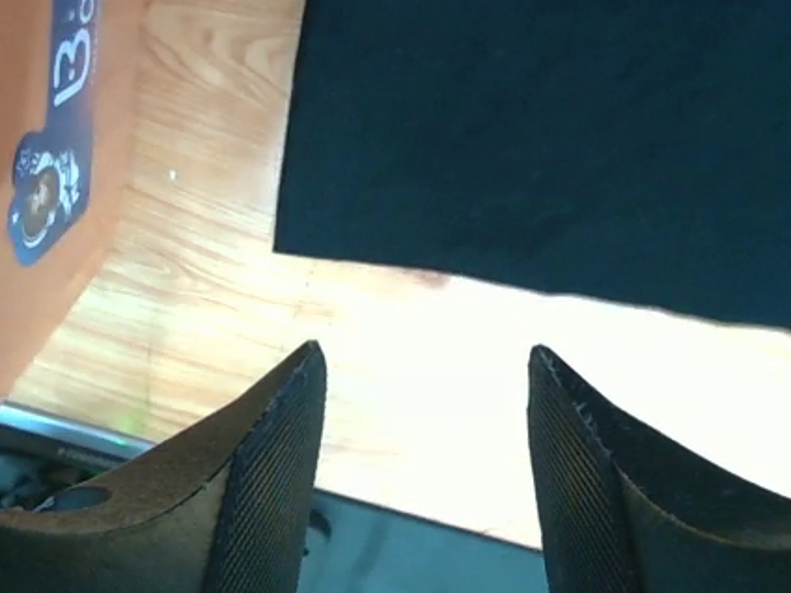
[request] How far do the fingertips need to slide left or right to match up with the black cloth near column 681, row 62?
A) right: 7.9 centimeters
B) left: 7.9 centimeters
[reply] A)
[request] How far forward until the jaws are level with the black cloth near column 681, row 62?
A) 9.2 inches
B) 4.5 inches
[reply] B)
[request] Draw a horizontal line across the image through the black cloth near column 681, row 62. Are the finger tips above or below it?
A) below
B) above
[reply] A)
